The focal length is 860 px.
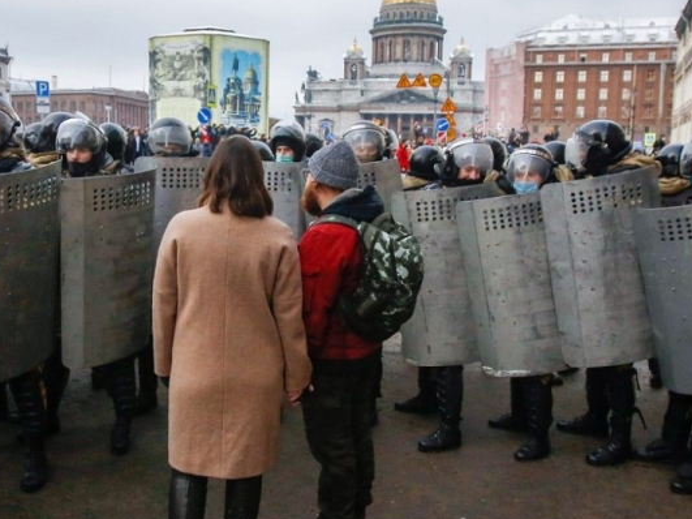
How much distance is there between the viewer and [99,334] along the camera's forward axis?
4565 millimetres

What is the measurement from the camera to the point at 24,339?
4.21m

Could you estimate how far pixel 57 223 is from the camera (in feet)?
14.2

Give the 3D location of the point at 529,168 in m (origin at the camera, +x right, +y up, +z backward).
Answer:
(1.06, 0.52, -5.09)

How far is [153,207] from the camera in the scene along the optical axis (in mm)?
4820

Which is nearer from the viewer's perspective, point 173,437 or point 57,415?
point 173,437

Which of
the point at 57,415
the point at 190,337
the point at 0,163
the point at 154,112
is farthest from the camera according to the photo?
the point at 154,112

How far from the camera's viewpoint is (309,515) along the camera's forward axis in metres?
4.18

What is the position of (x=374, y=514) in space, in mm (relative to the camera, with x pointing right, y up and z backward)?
(142, -1264, -4251)

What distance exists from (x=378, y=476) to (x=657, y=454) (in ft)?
5.32

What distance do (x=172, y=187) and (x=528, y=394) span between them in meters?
2.55

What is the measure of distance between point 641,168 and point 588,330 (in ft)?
2.94

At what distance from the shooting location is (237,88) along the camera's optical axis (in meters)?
31.2

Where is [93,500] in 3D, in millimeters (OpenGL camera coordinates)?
(-1278, -1217, -4248)

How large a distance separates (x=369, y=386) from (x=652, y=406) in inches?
134

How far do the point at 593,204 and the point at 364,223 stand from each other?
68.4 inches

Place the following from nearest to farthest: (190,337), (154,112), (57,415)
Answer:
(190,337), (57,415), (154,112)

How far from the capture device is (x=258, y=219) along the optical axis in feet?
10.3

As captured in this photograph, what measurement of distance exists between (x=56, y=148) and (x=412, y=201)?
230 centimetres

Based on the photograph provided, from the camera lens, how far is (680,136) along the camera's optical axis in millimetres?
71810

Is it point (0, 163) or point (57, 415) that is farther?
point (57, 415)

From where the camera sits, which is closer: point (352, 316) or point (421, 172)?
point (352, 316)

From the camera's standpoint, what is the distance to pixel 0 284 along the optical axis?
399 cm
